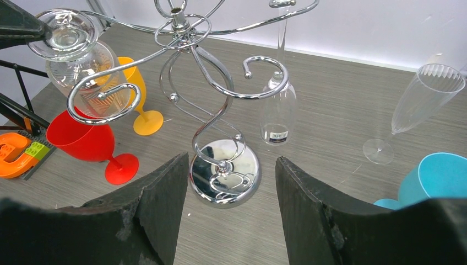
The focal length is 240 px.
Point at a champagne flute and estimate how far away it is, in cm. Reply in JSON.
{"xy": [438, 81], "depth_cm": 33.1}
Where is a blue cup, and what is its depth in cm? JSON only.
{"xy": [436, 179], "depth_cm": 32.4}
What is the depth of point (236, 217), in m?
0.442
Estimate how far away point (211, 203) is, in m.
0.451
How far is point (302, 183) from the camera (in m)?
0.096
